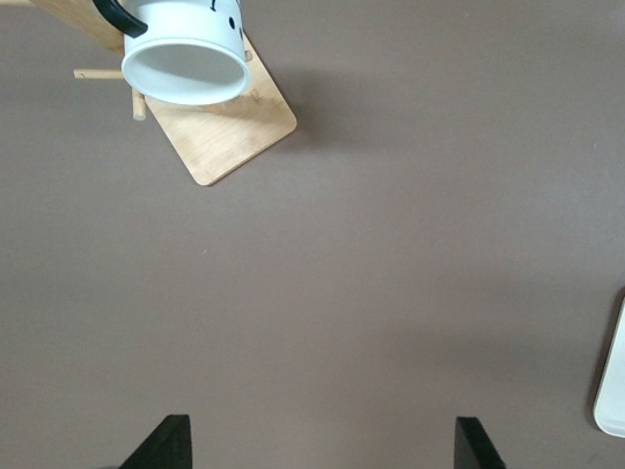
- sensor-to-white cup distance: 0.31 m
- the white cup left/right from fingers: 0.10 m to the left
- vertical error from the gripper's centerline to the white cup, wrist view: 0.21 m up
